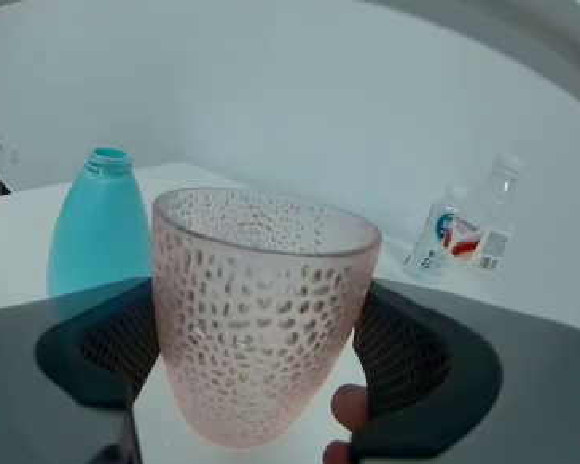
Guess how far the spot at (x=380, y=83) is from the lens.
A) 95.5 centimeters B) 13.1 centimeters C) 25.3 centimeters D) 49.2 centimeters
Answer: D
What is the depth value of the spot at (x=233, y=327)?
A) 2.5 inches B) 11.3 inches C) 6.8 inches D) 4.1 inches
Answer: A
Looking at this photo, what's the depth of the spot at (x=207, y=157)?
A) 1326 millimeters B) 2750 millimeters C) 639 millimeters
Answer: C
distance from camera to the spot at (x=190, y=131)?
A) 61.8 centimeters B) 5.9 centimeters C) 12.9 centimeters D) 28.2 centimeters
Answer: A
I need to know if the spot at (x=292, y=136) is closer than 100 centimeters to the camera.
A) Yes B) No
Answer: A
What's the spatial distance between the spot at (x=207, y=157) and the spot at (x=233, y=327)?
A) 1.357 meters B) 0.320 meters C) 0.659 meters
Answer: C
